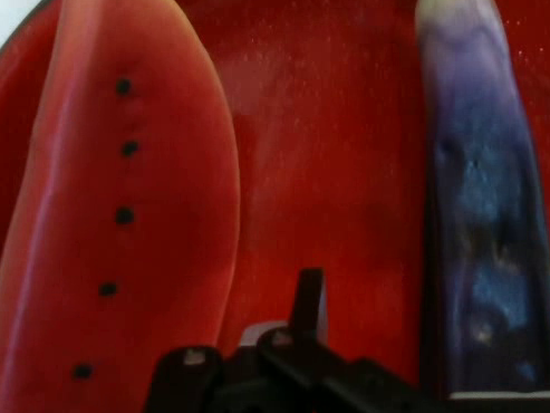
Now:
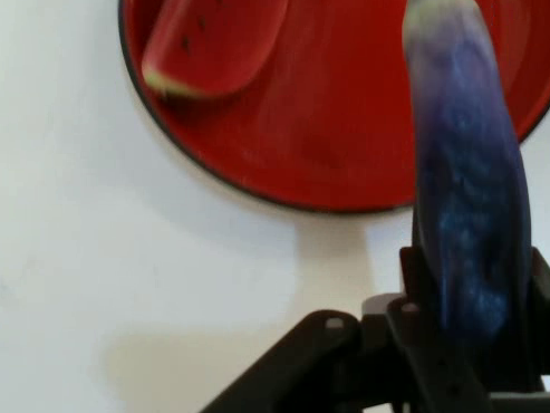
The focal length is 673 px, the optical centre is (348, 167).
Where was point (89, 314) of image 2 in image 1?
out of view
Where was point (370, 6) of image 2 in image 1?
[386, 249]
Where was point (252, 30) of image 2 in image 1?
hidden
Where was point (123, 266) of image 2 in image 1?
out of view
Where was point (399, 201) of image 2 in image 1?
out of view
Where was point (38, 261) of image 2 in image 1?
out of view
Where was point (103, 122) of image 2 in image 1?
out of view
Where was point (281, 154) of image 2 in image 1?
out of view
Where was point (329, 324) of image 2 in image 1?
on the gripper
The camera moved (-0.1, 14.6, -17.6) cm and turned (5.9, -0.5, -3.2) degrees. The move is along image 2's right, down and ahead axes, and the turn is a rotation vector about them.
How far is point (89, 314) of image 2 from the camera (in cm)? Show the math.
Same point in image 1: out of view, so can't triangulate
Depth ≈ 35.4 cm
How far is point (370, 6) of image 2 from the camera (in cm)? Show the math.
Same point in image 1: (386, 249)
Lens distortion: small
Without the rotation = (386, 249) rotated by (-5.9, 0.5, 3.2) degrees = (386, 323)
Shift in y = 323 - 6 = 317 px
Pixels from centre = 323 - 167 = 156 px
Depth = (focal length * move down - pixels from centre * move ahead) / shift = (673 * 14.6 - 156 * (-17.6)) / 317 = (9825.8 - (-2745.6)) / 317 = 12571.4 / 317 = 39.7 cm
